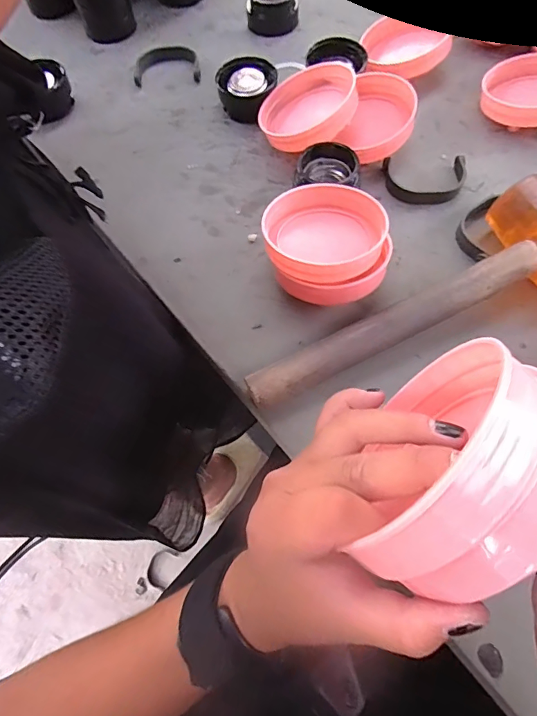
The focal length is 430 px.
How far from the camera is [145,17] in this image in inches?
20.61

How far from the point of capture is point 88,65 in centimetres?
49.6

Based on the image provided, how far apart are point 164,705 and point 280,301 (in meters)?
0.28

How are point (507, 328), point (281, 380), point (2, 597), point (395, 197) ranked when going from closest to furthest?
point (281, 380) → point (507, 328) → point (395, 197) → point (2, 597)

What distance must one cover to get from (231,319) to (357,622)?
0.815ft

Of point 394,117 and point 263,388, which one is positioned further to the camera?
point 394,117

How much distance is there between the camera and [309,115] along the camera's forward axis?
427 mm

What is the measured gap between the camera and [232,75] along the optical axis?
43.5cm

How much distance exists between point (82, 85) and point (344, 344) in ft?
1.41

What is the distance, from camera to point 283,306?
0.36 metres

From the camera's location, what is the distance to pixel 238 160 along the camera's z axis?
0.43 m

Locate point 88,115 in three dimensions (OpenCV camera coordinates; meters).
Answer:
(-0.194, -0.261, 0.464)

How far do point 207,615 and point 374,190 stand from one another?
36.7 cm

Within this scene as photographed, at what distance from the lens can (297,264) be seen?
1.044 ft

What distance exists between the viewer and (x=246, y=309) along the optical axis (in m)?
0.36

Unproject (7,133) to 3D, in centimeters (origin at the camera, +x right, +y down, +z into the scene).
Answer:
(-12.0, -10.3, 19.8)

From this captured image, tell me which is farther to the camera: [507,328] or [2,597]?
[2,597]

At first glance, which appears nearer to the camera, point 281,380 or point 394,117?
point 281,380

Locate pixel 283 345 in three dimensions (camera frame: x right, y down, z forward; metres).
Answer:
(0.012, -0.010, 0.350)

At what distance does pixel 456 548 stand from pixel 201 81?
0.52 m

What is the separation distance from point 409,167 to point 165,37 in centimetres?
32.8

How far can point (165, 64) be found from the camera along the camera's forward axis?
1.568 feet

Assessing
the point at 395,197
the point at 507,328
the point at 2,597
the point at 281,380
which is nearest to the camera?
the point at 281,380
